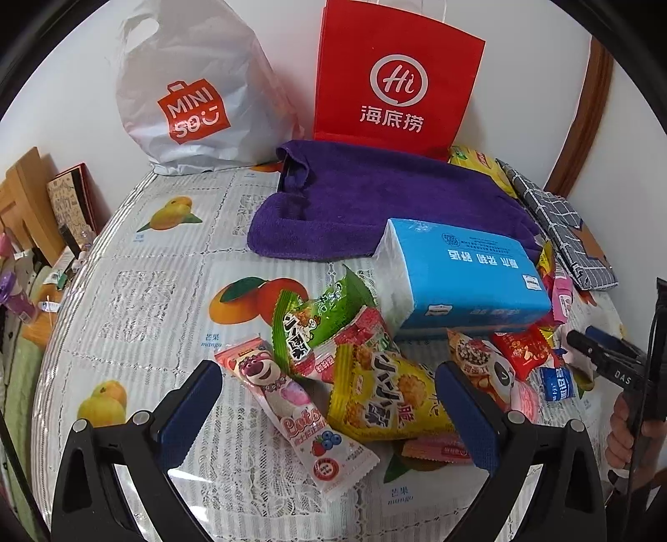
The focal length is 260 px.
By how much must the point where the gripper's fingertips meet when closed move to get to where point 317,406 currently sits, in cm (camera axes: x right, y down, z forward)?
(-0.7, 3.8, 1.8)

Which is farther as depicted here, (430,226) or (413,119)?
(413,119)

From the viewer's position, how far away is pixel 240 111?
0.254m

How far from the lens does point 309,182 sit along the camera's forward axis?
1.025ft

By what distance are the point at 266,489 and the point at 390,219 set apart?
0.213 meters

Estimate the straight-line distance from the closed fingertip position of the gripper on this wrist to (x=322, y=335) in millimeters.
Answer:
20

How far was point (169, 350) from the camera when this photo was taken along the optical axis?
0.542ft

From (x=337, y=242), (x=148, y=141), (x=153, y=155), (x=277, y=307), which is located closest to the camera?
(x=277, y=307)

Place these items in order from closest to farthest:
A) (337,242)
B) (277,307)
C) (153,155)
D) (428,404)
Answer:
(428,404) → (277,307) → (337,242) → (153,155)

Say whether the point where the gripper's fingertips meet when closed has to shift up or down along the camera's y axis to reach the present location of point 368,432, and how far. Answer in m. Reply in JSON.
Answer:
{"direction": "down", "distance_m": 0.045}

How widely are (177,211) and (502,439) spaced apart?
34.6 centimetres

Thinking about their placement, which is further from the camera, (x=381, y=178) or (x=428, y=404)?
(x=381, y=178)

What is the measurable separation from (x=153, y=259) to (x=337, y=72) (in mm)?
326

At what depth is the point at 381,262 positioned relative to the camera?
217mm

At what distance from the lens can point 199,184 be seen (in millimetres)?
302

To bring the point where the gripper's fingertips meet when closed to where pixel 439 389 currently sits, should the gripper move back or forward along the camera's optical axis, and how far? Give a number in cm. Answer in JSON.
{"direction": "back", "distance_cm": 3.1}

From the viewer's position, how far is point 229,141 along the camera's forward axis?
11.40 inches

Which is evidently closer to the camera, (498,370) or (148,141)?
(498,370)

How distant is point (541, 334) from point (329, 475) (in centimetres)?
23.7

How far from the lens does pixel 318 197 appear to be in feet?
0.965

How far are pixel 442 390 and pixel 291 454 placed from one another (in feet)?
0.328

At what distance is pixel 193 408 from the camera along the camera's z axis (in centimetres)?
7.7

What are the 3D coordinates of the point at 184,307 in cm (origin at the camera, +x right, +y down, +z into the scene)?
(-12.1, 1.5, 19.0)

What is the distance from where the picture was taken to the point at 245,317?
192 mm

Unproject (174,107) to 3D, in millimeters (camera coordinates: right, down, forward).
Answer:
(-207, -245, 230)

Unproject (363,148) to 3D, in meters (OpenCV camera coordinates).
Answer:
(0.052, -0.211, 0.339)

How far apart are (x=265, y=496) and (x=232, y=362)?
0.090 metres
